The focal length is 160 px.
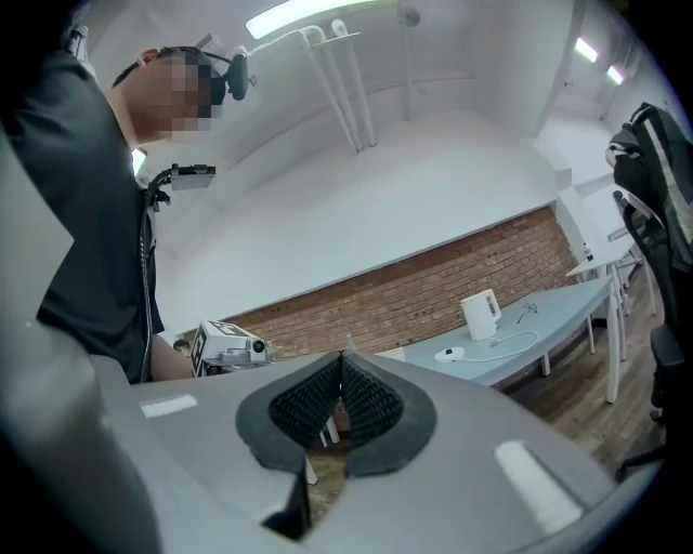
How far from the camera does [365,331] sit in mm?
1273

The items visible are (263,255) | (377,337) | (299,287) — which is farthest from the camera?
(263,255)

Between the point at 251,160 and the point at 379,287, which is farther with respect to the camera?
the point at 251,160

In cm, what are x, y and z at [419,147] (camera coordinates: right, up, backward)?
(78.7, 130.6, -139.7)

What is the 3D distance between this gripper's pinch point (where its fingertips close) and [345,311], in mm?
1287

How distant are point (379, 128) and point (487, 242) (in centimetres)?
178.3

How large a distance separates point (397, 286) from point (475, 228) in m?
0.796

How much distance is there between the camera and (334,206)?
1.491 meters

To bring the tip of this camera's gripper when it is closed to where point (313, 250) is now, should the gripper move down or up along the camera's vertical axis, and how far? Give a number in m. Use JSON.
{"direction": "up", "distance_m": 0.238}

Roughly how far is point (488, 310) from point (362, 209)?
1199mm

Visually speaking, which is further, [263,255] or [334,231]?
[263,255]

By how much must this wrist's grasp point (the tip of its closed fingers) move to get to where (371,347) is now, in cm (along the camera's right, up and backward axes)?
(22.2, -55.9, -111.8)

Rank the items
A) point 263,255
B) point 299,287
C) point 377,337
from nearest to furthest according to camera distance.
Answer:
point 377,337
point 299,287
point 263,255

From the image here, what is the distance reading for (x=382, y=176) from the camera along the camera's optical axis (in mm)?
1425

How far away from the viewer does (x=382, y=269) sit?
1.359 meters

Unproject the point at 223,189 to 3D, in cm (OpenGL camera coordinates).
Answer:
(-165.1, 110.9, -179.1)

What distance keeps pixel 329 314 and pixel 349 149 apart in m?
1.804

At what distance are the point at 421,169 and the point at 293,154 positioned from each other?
58.38 inches

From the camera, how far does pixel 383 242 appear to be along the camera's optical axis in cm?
127.1

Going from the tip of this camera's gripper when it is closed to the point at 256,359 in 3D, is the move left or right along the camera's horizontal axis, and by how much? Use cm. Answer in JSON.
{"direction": "left", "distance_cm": 11.1}

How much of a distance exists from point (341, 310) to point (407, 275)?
2.049ft

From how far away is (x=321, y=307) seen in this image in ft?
4.695

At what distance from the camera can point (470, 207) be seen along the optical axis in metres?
1.129

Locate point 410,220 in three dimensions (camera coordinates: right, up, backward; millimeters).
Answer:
(538, 418, -1252)

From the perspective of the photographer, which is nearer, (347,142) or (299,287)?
(299,287)

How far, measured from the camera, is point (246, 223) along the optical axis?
1.811 m

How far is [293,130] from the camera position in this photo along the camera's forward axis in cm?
144.6
